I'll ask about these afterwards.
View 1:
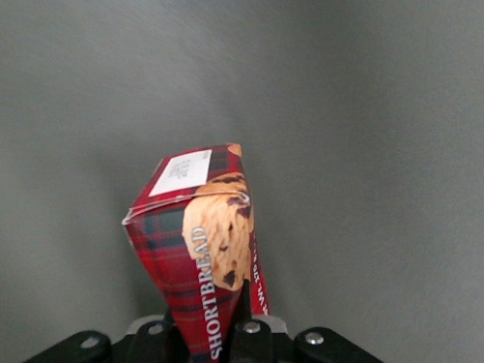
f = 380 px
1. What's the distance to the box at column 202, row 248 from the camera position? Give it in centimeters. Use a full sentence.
The camera depth at the box at column 202, row 248 is 10.4cm.
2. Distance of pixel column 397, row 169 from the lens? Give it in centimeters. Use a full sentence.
Along the camera's viewing axis, pixel column 397, row 169 is 21.5cm out.
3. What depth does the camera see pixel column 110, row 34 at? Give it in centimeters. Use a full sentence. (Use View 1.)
Seen from the camera, pixel column 110, row 34 lies at a depth of 18.6cm.
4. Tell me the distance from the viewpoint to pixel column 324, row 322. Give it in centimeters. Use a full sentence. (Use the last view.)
The photo places pixel column 324, row 322 at a depth of 22.2cm.
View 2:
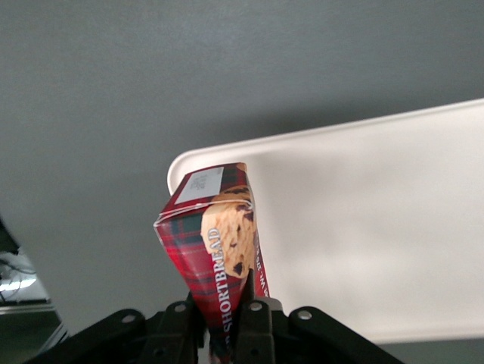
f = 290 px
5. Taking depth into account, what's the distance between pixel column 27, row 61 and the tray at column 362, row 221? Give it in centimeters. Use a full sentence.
The direct distance between pixel column 27, row 61 and the tray at column 362, row 221 works out to 37.6cm.
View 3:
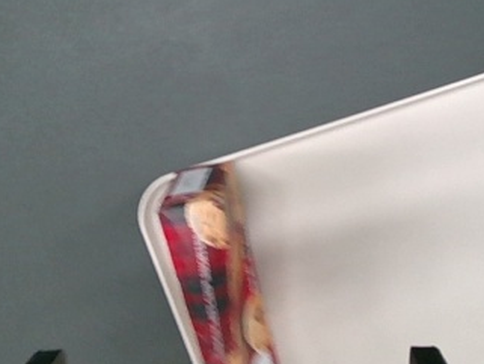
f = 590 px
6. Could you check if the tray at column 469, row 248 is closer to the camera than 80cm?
Yes.
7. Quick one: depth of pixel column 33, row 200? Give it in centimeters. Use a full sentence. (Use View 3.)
Along the camera's viewing axis, pixel column 33, row 200 is 42.5cm out.
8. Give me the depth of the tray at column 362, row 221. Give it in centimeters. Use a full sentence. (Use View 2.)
The distance between the lens and the tray at column 362, row 221 is 31.5cm.
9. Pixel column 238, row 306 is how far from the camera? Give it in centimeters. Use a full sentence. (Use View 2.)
Pixel column 238, row 306 is at a depth of 11.9cm.
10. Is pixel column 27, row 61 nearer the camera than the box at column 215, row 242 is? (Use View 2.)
No.
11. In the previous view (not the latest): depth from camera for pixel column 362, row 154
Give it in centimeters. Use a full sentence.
Pixel column 362, row 154 lies at roughly 28.7cm from the camera.
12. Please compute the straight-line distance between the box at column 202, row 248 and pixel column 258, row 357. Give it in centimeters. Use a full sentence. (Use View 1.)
Taking depth into account, the box at column 202, row 248 and pixel column 258, row 357 are 3.1cm apart.
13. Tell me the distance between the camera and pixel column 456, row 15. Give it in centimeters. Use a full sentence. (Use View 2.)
From where the picture was taken, pixel column 456, row 15 is about 23.7cm away.
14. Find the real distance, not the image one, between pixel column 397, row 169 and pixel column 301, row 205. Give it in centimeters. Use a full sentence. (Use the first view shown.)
A straight line from pixel column 397, row 169 to pixel column 301, row 205 would be 6.0cm long.
